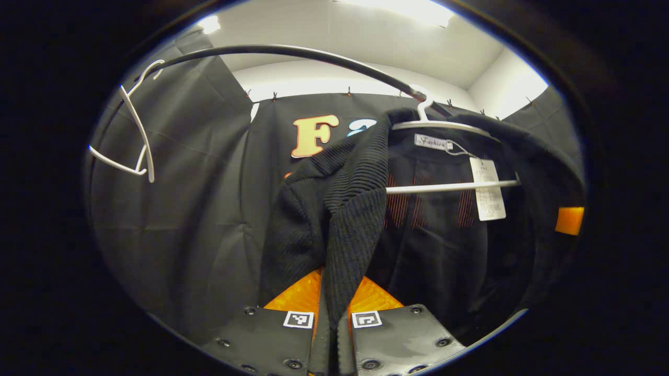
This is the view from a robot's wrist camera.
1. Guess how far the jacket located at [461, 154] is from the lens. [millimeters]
I'd estimate 164 mm.
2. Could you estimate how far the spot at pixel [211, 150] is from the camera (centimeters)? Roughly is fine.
67 cm, roughly.
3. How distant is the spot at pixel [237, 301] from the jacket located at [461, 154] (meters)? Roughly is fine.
approx 1.07 m
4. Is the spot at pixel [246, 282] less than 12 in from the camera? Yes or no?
No
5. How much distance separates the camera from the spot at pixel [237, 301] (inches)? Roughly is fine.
Roughly 23 in.
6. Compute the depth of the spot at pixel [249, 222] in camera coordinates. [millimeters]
I'd say 846 mm.
